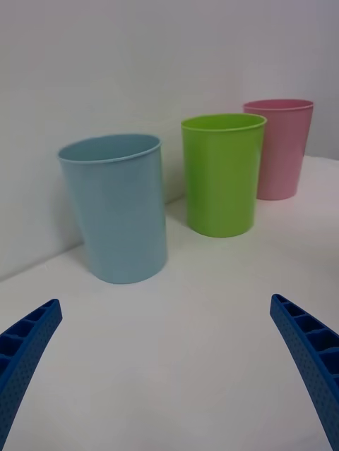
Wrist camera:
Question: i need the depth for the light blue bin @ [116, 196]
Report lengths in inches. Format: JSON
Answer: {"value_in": 15.6}

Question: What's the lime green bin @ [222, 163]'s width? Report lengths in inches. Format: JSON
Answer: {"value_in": 5.6}

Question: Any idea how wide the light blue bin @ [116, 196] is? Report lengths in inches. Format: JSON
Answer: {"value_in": 5.5}

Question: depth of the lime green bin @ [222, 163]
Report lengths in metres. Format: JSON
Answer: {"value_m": 0.502}

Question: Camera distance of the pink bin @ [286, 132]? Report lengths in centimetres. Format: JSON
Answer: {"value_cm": 61.6}

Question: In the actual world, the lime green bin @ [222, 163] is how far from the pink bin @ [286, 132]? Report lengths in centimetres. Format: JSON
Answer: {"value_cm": 22.4}

